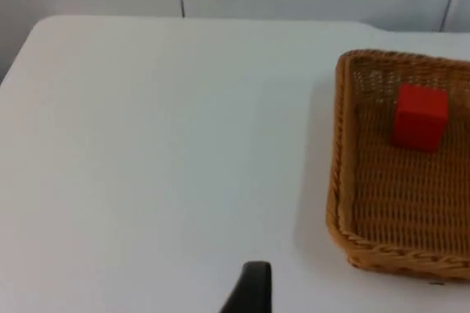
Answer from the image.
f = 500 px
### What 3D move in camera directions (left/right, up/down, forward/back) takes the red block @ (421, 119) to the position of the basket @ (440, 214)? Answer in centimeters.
1.2 to the right / 9.5 down / 2.3 back

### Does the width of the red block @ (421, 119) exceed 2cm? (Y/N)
Y.

